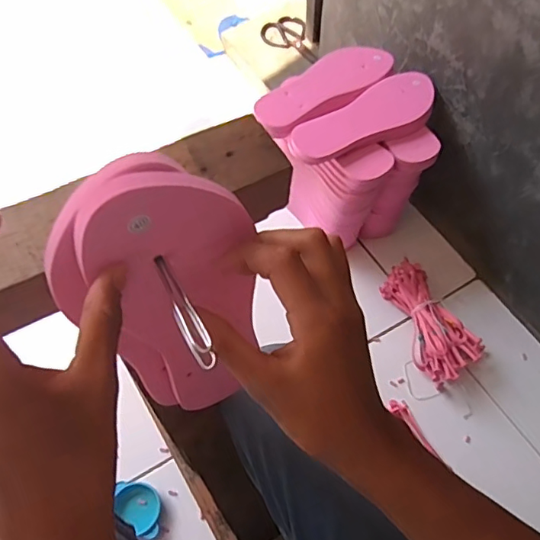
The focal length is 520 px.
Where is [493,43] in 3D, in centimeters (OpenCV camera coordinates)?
(29.8, -30.1, 70.1)

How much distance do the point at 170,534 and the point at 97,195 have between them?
0.623 m

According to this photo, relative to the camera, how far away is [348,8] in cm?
94.7

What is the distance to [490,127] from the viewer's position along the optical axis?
76.5cm

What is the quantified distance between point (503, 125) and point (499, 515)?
1.910 feet

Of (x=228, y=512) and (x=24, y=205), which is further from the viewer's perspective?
(x=228, y=512)

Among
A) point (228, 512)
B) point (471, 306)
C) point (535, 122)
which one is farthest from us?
point (471, 306)

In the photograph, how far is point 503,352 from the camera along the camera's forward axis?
835 millimetres

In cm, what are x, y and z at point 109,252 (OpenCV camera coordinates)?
(-8.1, -0.9, 27.0)

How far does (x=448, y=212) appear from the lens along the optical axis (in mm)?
915

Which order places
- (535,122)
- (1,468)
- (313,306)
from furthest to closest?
(535,122)
(313,306)
(1,468)

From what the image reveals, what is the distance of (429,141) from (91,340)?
672mm

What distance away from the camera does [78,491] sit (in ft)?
0.738

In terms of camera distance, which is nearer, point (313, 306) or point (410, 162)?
point (313, 306)

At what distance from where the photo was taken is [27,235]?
0.299 metres

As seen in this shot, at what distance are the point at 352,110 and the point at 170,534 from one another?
0.670 m

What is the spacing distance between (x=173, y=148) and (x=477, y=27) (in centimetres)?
57.2

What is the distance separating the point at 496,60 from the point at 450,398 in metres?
0.491

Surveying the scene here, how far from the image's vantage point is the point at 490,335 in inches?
33.53

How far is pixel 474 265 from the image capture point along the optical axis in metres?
0.915

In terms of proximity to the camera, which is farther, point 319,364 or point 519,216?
point 519,216

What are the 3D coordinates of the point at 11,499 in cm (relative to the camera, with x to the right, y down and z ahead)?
(-10.4, 9.2, 21.1)

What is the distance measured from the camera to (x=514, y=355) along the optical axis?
83.3 cm
